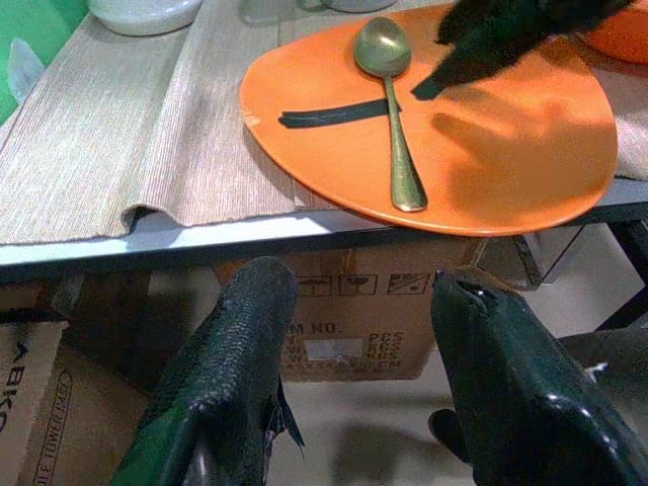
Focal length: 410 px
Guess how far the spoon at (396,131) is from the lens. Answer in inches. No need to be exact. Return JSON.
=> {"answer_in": 10}
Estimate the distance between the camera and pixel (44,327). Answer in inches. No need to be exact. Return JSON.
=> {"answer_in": 15}
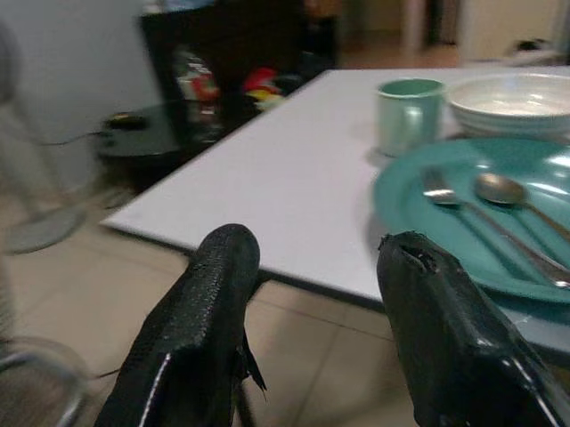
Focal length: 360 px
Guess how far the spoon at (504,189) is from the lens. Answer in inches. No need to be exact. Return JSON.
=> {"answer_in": 13}
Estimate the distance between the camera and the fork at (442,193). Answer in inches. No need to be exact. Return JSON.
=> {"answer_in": 14}
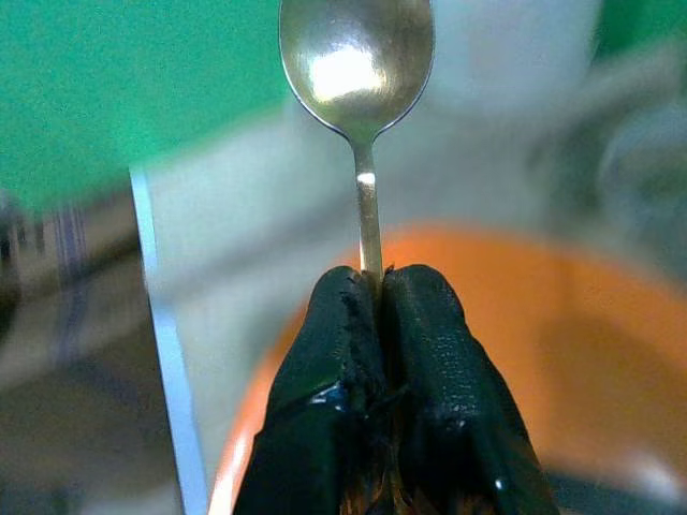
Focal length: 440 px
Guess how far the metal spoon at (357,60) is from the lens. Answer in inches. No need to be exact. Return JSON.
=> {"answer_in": 5}
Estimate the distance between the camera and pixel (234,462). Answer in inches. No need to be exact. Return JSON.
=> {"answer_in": 7}
